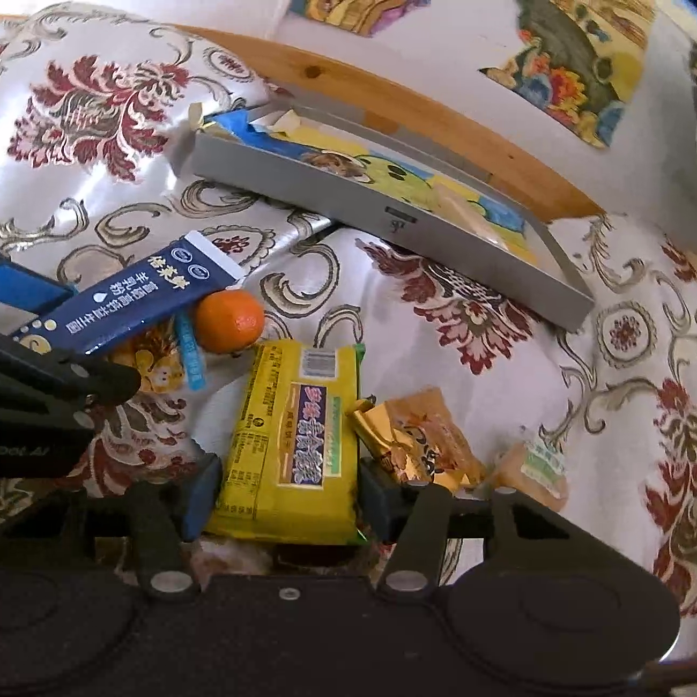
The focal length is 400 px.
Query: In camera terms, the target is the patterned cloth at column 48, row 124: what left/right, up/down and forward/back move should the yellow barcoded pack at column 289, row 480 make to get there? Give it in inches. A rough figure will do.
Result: Left by 8 inches, up by 9 inches, forward by 4 inches
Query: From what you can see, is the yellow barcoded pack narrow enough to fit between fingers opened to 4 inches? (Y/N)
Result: Y
